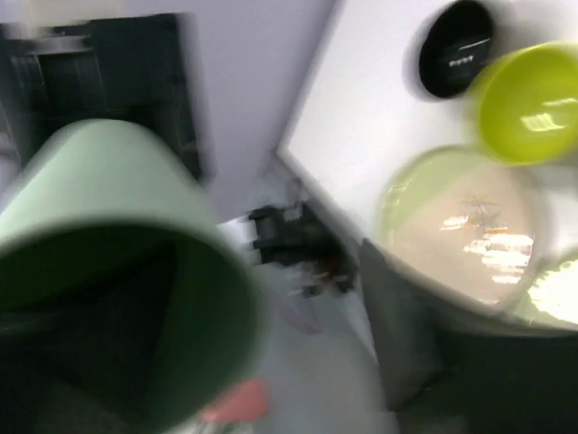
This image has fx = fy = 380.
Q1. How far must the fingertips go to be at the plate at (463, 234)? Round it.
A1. 36 cm

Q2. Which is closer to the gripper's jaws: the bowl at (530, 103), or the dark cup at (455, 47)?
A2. the bowl

